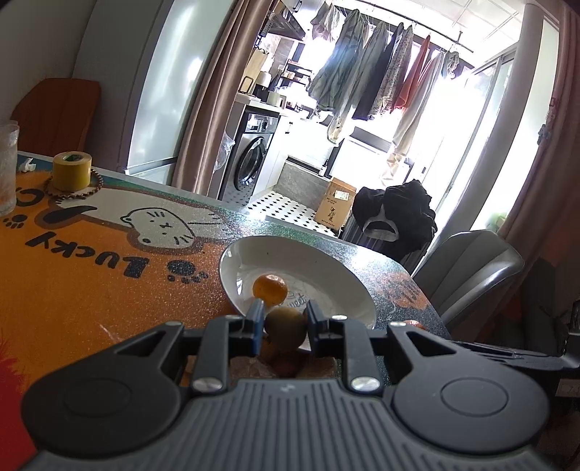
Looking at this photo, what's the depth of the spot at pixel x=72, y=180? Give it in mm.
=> Around 344 mm
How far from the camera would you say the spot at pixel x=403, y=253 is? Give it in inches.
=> Around 48.1 in
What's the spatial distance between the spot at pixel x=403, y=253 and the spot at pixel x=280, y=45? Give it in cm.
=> Around 250.4 cm
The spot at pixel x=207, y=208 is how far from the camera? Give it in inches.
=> Around 19.0 in
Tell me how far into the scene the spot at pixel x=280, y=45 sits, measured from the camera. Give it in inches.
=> Around 91.7 in
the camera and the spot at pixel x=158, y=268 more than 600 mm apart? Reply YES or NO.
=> NO
